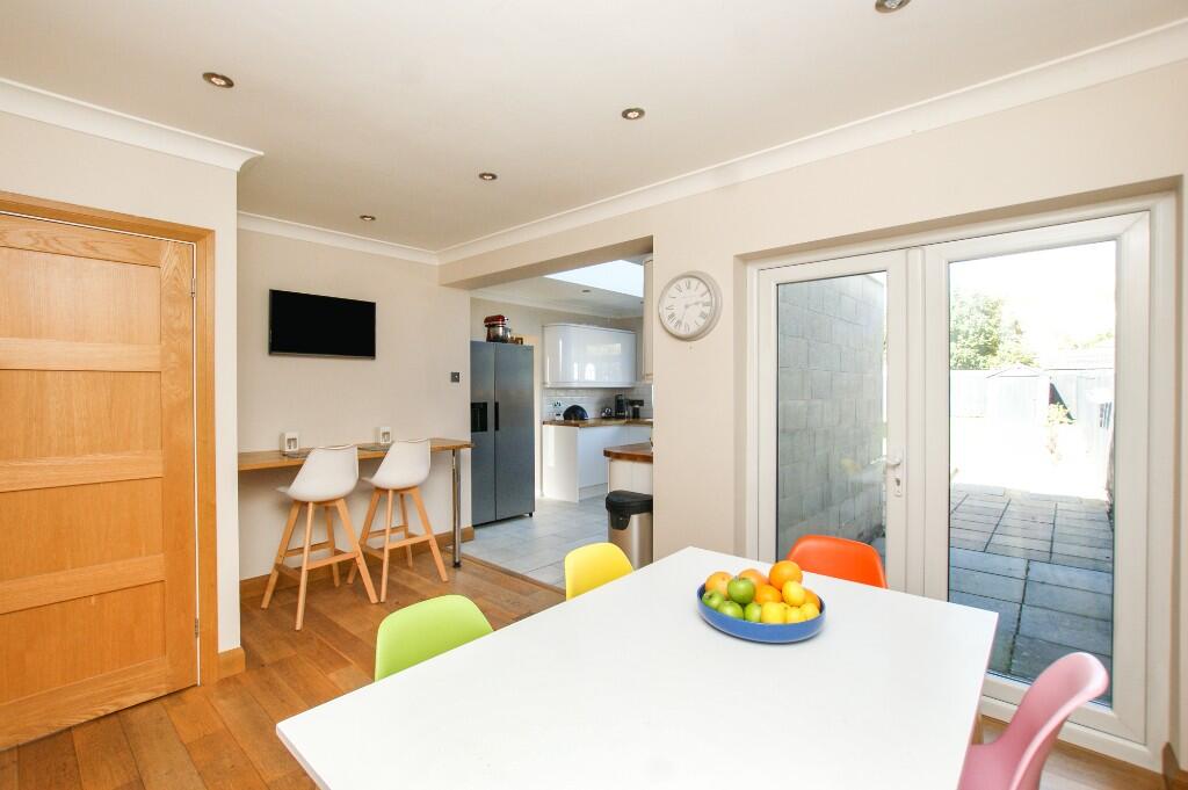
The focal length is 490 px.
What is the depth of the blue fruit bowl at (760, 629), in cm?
130.5
